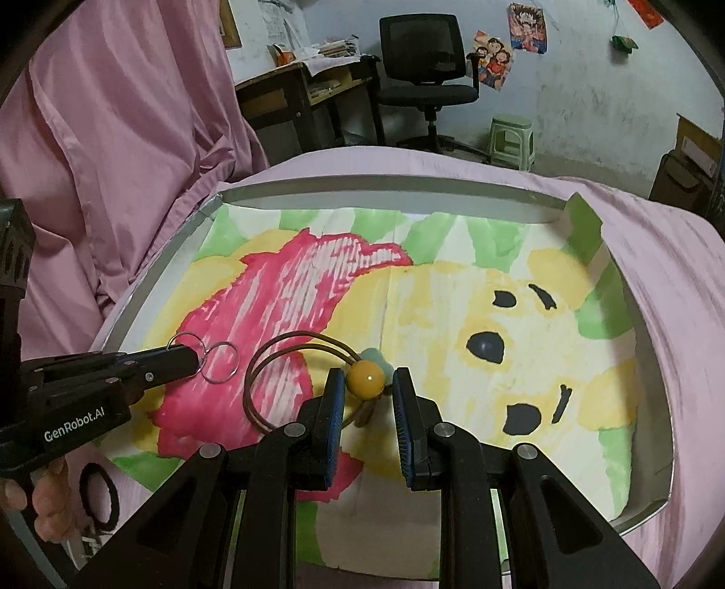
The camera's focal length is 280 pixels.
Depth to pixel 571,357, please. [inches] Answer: ~5.1in.
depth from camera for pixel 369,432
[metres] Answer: ~0.121m.
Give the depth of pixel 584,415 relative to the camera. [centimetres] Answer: ~10.6cm.
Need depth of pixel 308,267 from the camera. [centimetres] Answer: ~19.6cm.
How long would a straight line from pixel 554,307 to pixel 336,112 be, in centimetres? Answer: ~190.9cm.
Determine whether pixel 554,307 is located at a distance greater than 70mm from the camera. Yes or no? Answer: Yes.
